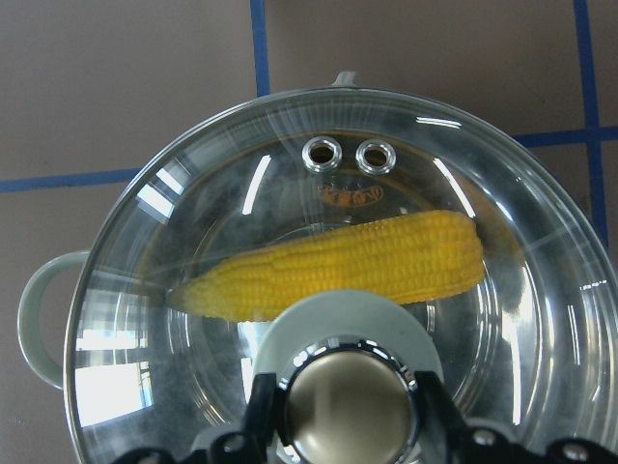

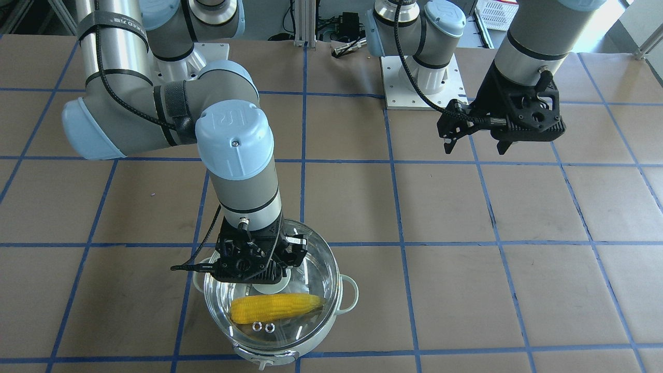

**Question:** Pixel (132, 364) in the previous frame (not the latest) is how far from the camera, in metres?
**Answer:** Pixel (132, 364) in the previous frame (not the latest) lies at roughly 0.222 metres from the camera.

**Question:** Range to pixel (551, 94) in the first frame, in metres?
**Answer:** The depth of pixel (551, 94) in the first frame is 0.328 metres.

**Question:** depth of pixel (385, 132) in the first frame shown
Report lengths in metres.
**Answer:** Pixel (385, 132) in the first frame shown appears at a camera distance of 0.217 metres.

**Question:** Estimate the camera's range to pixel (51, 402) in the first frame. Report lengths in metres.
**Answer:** In camera coordinates, pixel (51, 402) in the first frame has a depth of 0.343 metres.

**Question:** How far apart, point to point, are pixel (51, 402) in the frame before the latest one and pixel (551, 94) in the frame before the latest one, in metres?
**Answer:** Measured point to point, pixel (51, 402) in the frame before the latest one and pixel (551, 94) in the frame before the latest one are 0.444 metres apart.

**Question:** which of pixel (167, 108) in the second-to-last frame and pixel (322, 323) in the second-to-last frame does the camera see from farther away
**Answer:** Of pixel (167, 108) in the second-to-last frame and pixel (322, 323) in the second-to-last frame, the camera is farther from pixel (167, 108) in the second-to-last frame.

